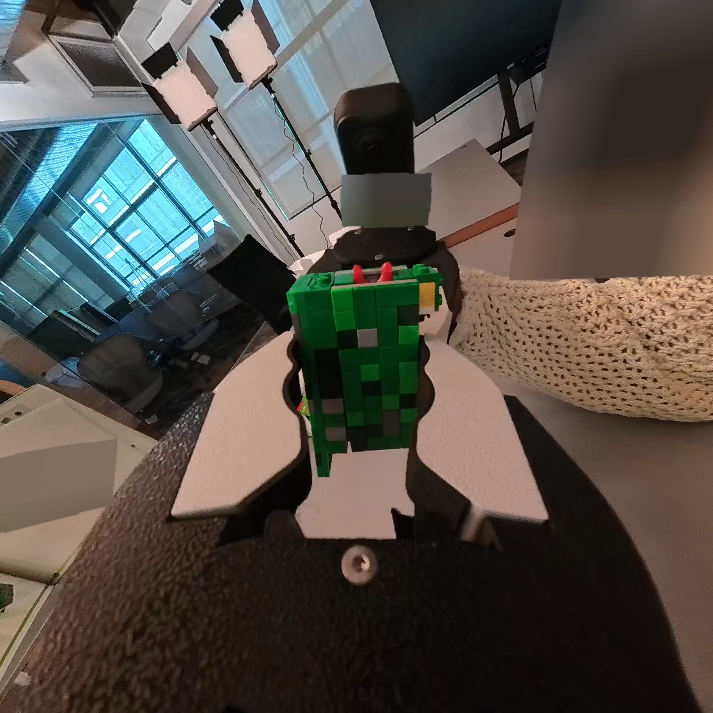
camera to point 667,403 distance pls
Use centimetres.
25.0 cm.
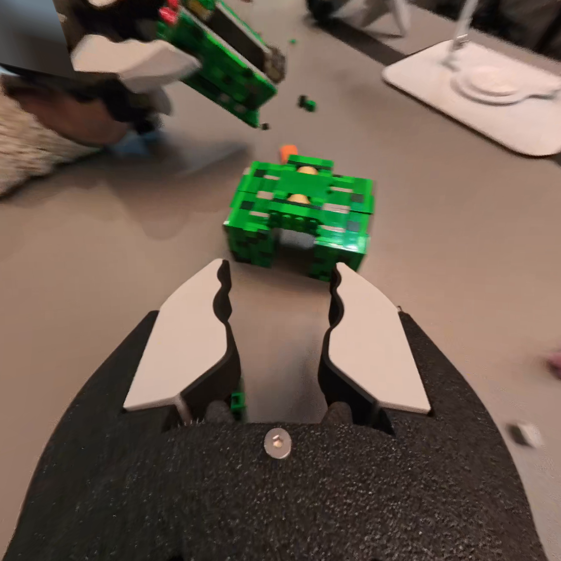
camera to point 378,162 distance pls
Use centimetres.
25.0 cm.
